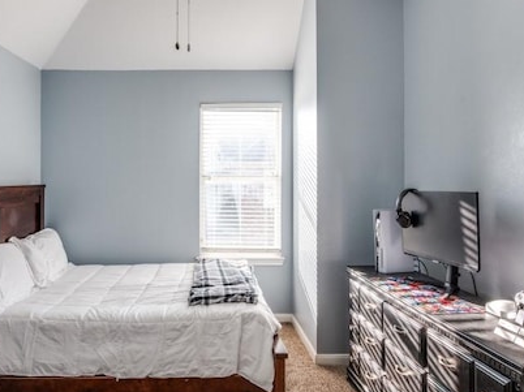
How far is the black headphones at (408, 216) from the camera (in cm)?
271.7
